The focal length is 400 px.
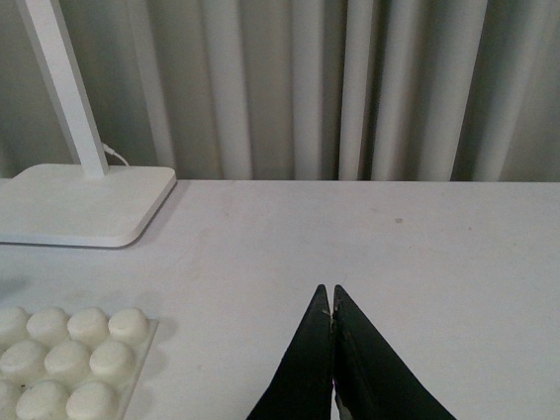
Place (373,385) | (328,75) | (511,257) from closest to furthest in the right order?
(373,385), (511,257), (328,75)

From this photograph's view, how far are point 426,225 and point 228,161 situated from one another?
0.290m

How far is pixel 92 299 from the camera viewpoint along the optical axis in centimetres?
35.9

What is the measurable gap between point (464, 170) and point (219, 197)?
346mm

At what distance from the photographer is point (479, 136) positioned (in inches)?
20.28

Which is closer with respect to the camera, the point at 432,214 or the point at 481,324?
the point at 481,324

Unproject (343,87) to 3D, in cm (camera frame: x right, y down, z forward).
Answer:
(8.2, -15.7, 50.3)

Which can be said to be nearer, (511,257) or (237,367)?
(237,367)

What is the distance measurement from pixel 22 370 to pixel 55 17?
0.345 meters

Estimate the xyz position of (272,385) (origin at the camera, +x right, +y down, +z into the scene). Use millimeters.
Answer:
(-1, 30, 67)

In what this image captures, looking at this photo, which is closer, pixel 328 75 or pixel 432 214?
pixel 432 214

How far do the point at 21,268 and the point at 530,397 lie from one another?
0.457m

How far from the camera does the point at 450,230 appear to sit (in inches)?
17.04

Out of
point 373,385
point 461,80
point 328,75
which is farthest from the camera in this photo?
point 328,75

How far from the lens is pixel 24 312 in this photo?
313 mm

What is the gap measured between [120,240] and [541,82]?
0.537 metres

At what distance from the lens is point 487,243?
41.2cm

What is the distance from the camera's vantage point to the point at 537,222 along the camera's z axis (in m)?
0.441

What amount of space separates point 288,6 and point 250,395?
0.426 m

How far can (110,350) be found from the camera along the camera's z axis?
0.278 m

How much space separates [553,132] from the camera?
0.528m

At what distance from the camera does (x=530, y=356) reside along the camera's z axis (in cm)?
29.5

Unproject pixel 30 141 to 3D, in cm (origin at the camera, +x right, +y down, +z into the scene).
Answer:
(-38.2, -10.5, 60.3)
